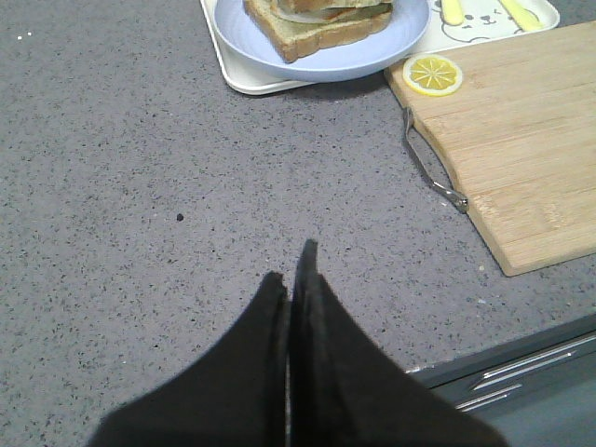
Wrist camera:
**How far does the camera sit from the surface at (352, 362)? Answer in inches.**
About 3.0 inches.

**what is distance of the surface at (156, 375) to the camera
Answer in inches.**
I'd say 11.9 inches.

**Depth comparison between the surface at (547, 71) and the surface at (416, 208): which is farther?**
I think the surface at (547, 71).

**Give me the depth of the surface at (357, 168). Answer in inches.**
The depth is 15.9 inches.

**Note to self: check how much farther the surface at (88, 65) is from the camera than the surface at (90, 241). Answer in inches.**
Looks like 4.9 inches.

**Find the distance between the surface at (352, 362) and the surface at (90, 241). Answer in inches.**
I get 13.1 inches.

